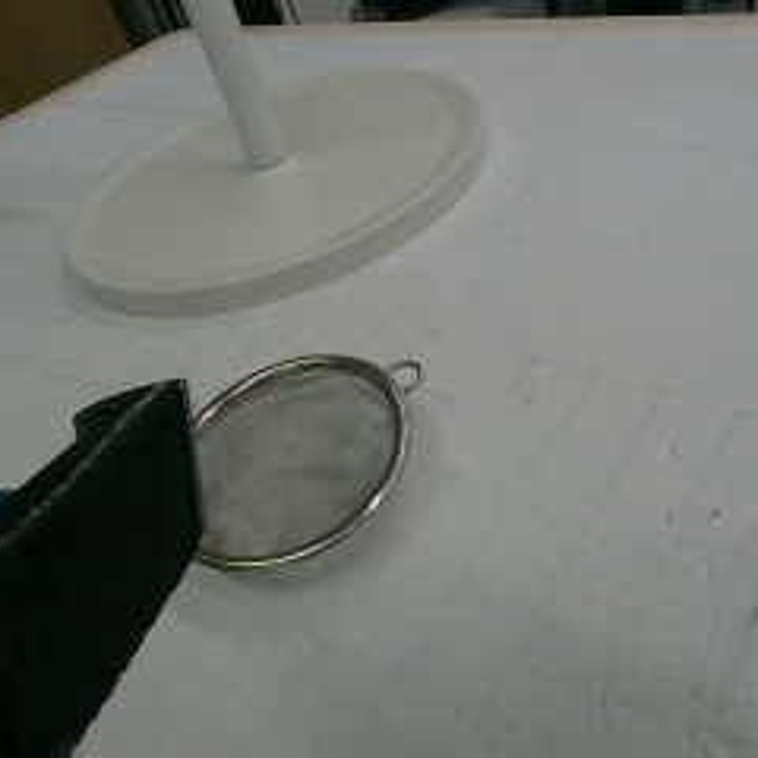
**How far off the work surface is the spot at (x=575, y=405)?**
0 cm.

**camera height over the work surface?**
14 cm.

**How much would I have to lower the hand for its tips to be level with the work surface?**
6 cm.

